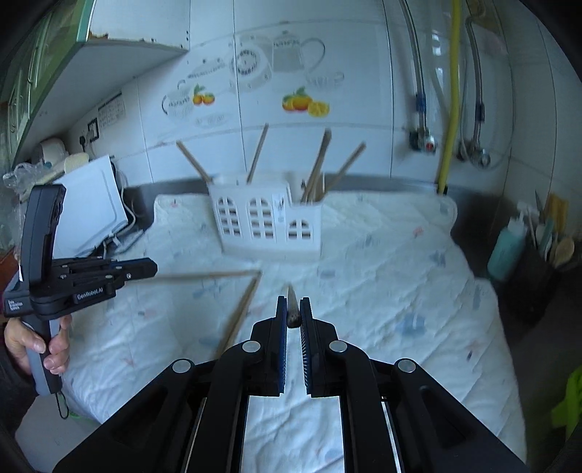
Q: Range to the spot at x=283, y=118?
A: ~42.0 cm.
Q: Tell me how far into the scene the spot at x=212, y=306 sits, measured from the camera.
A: ~31.0 cm.
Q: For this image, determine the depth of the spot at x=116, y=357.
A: ~21.8 cm.
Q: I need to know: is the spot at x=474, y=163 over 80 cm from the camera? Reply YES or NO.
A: NO.
